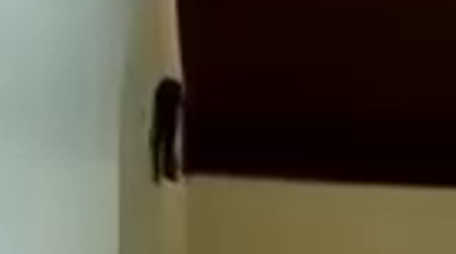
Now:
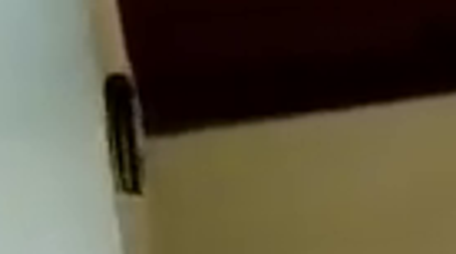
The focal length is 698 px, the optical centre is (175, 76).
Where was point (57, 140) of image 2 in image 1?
[79, 158]
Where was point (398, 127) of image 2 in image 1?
[395, 205]
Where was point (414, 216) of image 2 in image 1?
out of view
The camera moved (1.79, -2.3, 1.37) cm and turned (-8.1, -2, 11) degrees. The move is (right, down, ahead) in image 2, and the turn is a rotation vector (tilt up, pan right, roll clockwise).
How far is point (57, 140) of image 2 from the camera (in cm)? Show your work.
Match in image 1: (79, 158)
Lens distortion: small
Without the rotation = (79, 158) rotated by (8.1, 2, -11) degrees = (112, 74)
Parallax in y = 74 - 140 = -66 px
Pixels from centre = 74 - 76 = -2 px
Depth = (focal length * move down - pixels from centre * move ahead) / parallax = (698 * (-2.3) - (-2) * 1.37) / (-66) = (-1605.4 - (-2.74)) / (-66) = -1602.66 / (-66) = 24.3 cm
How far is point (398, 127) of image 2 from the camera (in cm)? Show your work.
Match in image 1: (395, 205)
Lens distortion: too large to triangulate
Depth ≈ 24.5 cm
